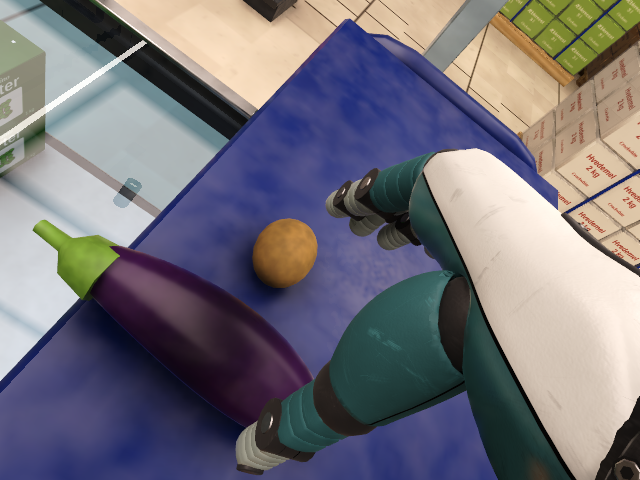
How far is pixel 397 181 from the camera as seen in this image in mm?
157

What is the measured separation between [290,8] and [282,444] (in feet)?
9.894

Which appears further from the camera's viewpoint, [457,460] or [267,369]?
[457,460]

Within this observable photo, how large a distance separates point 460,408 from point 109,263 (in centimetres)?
33.0

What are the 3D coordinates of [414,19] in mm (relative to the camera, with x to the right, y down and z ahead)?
(772, -1801, 3579)

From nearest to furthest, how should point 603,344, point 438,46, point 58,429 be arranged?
1. point 603,344
2. point 58,429
3. point 438,46

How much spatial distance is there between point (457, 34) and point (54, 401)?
113.57 inches

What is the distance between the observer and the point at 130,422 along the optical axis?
0.276 m

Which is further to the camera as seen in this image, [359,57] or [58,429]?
[359,57]

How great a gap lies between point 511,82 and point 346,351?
4451 mm

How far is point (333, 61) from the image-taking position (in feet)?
1.932

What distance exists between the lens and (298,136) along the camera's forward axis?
483 mm

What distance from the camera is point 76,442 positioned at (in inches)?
10.17

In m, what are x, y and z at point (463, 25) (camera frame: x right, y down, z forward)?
(0.846, -1.264, 2.582)

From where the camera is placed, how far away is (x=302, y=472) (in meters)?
0.313

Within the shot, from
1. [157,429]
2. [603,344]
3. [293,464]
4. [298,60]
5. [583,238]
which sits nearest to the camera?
[603,344]

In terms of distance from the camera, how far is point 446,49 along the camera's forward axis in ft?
8.880

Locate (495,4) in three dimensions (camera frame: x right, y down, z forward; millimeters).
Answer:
(982, -1318, 2452)

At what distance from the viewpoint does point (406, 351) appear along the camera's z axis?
0.322 feet

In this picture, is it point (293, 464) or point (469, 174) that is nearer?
point (469, 174)

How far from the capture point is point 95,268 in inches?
10.32

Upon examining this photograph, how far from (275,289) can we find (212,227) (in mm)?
75

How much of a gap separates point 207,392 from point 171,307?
57 mm
